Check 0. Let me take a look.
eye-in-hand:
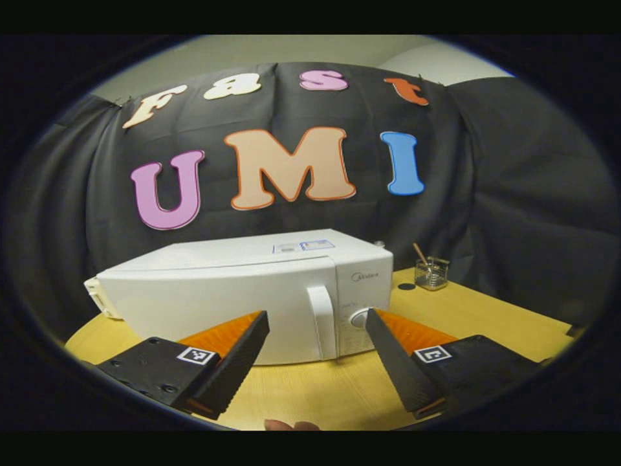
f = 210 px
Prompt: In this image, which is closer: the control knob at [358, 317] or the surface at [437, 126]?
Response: The control knob at [358, 317].

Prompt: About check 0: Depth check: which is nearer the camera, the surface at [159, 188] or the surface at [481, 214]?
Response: The surface at [159, 188].

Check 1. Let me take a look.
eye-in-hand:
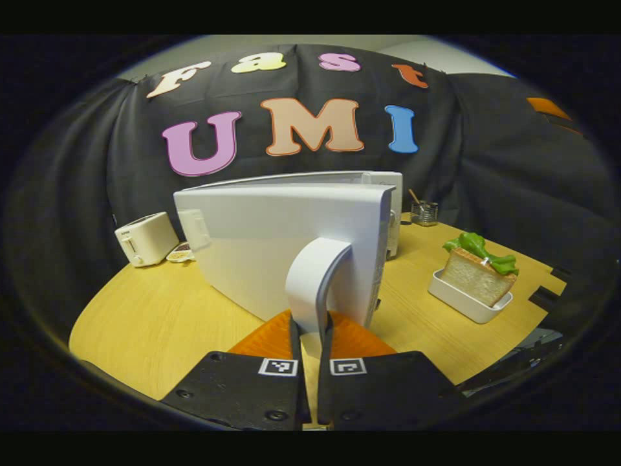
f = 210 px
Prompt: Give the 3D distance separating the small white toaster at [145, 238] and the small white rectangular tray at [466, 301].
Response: Around 77.2 cm.

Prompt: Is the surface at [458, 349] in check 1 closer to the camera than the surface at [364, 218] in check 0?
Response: Yes.

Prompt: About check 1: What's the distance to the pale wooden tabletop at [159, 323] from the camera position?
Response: Around 26.5 cm.

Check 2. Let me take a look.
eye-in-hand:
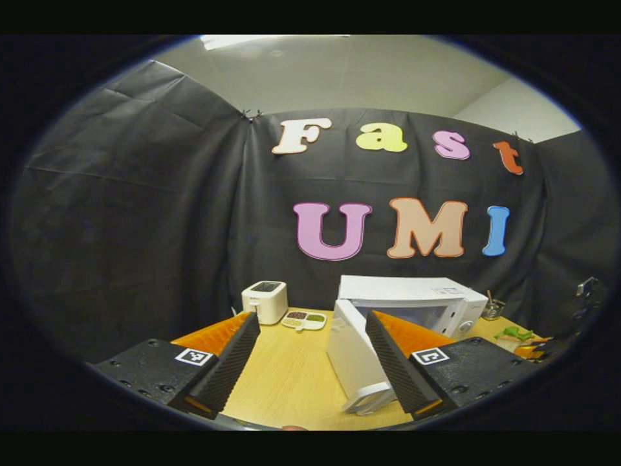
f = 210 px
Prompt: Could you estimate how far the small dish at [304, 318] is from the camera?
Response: Around 76.9 cm.

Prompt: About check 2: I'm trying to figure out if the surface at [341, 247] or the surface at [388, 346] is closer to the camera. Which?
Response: The surface at [388, 346].

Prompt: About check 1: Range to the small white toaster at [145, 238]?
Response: Around 47.5 cm.

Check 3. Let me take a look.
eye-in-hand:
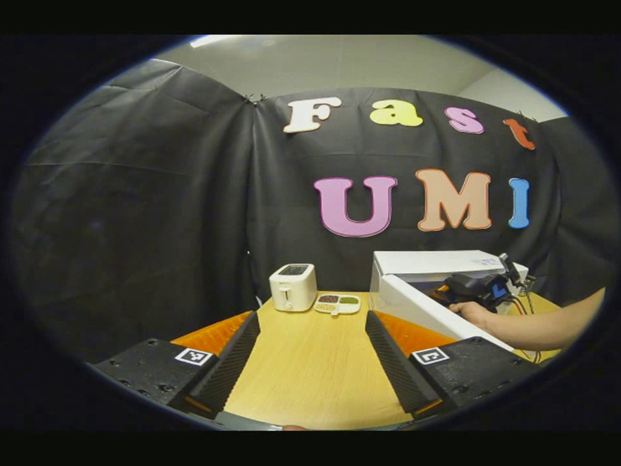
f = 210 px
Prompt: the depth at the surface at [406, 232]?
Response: Around 74.9 cm.

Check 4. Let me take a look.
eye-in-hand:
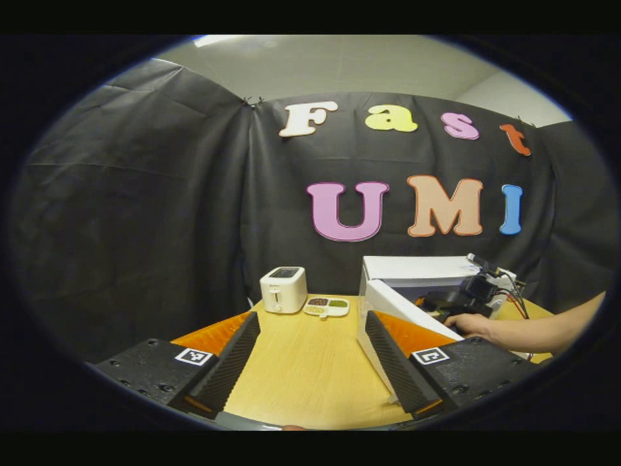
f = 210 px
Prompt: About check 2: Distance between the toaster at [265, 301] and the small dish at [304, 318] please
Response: Around 21.3 cm.

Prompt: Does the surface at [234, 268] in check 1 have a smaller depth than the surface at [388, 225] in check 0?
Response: Yes.

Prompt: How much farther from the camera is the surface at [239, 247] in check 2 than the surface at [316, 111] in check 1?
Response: 26.4 cm.

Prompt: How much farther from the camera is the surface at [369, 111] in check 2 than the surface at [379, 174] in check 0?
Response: 15.1 cm.

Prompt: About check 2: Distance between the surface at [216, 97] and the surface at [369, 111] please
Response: Around 71.5 cm.

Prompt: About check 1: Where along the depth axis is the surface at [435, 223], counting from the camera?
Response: Around 68.3 cm.

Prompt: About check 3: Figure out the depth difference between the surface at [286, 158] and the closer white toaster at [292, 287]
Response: Around 16.5 cm.

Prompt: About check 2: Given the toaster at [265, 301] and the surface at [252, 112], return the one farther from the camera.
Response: The surface at [252, 112].

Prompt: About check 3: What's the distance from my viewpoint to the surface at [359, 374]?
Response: Around 35.5 cm.

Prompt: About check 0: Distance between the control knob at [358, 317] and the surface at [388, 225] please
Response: Around 50.4 cm.

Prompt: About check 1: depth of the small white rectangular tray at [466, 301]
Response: Around 22.6 cm.

